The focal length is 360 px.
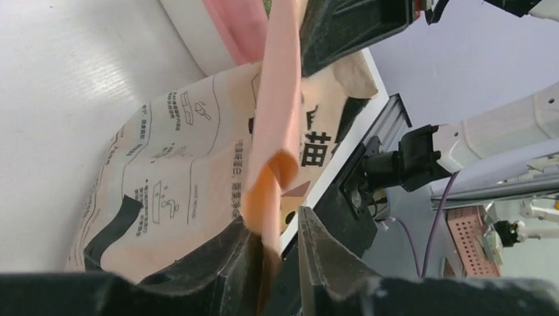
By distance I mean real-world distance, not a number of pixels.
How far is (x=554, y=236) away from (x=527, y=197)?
2.442 feet

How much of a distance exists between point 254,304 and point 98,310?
0.272 feet

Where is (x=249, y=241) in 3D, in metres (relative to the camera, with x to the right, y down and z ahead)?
(-0.009, 0.024, 0.101)

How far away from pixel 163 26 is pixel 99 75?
98mm

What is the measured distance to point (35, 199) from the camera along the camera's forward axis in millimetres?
258

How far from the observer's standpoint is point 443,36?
0.742 metres

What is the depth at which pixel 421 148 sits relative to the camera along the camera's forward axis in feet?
1.791

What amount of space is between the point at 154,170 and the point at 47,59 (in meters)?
0.155

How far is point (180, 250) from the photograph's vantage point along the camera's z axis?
0.554ft

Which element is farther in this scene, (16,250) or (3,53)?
(3,53)

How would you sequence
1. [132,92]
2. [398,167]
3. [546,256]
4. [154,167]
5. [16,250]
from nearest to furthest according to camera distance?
[154,167], [16,250], [132,92], [398,167], [546,256]

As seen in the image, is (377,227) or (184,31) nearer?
(184,31)

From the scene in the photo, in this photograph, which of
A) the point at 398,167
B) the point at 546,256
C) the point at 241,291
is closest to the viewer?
the point at 241,291

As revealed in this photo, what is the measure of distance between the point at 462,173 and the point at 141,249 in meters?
0.876

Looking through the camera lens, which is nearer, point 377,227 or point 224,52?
point 224,52

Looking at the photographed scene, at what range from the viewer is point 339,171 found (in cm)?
58.4

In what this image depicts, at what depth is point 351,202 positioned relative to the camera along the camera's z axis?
58.0 cm

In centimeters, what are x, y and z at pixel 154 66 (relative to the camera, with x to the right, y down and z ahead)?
(-12.3, -9.0, 36.0)

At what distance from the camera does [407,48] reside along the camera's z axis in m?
0.788

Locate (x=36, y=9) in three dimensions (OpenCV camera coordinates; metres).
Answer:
(-0.190, -0.116, 0.289)

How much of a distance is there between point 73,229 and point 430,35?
2.457ft

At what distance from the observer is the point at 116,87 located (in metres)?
0.324

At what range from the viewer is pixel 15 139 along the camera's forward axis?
258 mm
